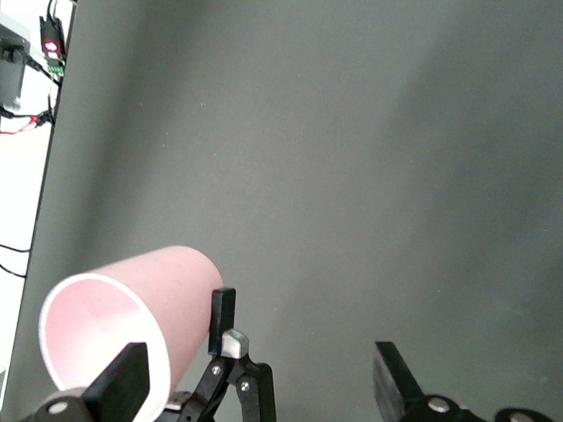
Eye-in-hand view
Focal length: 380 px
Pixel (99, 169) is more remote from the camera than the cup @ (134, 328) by 410 mm.
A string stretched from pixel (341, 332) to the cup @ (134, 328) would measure 480 mm.
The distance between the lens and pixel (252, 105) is 584 mm.
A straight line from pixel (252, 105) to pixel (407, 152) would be 240 mm long.
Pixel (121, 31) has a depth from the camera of 591 mm.
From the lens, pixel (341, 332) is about 680 mm away.
